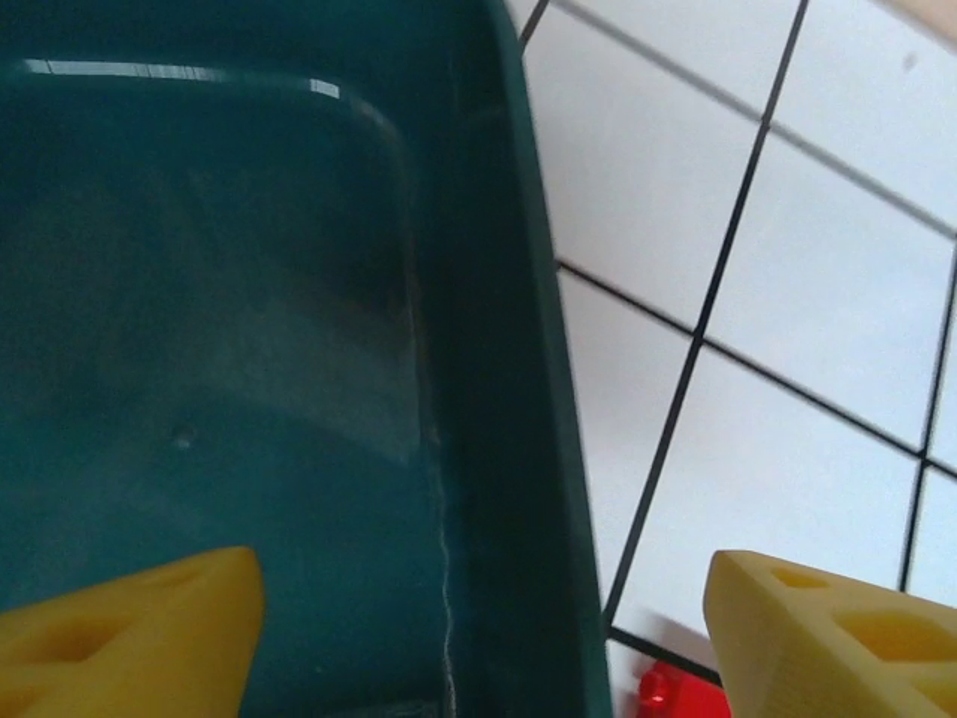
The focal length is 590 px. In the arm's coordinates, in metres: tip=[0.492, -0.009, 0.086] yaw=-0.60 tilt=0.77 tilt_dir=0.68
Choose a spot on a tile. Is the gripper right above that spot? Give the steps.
Tile: at (643, 156)
Spot straight below the gripper: (409, 554)
Error right in the picture ≈ 0.081 m
Error up in the picture ≈ 0.138 m
Picture right, in the arm's axes = (cos(yaw), sin(yaw)) = (cos(-0.60), sin(-0.60)) = (0.825, -0.565)
Picture up, in the arm's axes = (-sin(yaw), cos(yaw)) = (0.565, 0.825)
Move = error right × picture right + error up × picture up = 0.081 × (0.825, -0.565) + 0.138 × (0.565, 0.825) = (0.145, 0.068) m
Target = tip + move = (0.492, -0.009) + (0.145, 0.068) = (0.637, 0.059) m
Length of the move = √(0.145² + 0.068²) = 0.160 m
Lined up (within 0.02 m)? 0.160 ≥ 0.02, so no
